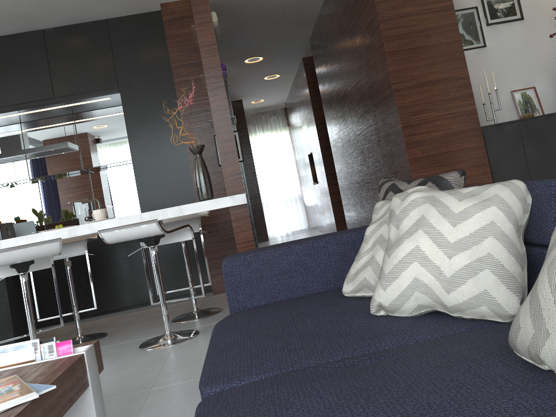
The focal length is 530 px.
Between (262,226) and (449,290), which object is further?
(262,226)

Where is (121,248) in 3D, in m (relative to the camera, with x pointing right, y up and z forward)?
(-1.34, -0.34, 4.58)

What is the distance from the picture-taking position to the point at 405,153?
3621 mm

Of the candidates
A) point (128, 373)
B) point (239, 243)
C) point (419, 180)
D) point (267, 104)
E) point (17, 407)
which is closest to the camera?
point (17, 407)

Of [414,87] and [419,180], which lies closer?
[419,180]

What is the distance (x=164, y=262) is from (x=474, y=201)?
358 cm

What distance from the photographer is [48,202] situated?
17.1ft

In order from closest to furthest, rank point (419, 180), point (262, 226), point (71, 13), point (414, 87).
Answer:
1. point (419, 180)
2. point (414, 87)
3. point (71, 13)
4. point (262, 226)

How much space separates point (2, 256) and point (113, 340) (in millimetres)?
1013

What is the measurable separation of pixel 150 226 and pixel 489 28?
120 inches

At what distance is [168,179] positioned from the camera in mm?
4606

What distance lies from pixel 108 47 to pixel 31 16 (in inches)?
25.5

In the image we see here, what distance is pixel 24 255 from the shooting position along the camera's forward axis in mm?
2814

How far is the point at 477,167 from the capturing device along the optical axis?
11.8ft

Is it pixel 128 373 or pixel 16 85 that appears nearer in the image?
pixel 128 373

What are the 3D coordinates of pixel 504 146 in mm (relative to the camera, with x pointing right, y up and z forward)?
(1593, 433, 3661)

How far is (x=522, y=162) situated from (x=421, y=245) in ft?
8.77

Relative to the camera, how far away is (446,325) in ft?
4.35

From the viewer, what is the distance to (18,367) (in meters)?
1.64

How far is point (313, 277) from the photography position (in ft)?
6.90

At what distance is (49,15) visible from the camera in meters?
4.29

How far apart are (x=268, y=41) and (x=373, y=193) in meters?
2.53

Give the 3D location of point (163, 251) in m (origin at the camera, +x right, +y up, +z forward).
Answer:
(-0.99, -0.37, 4.61)
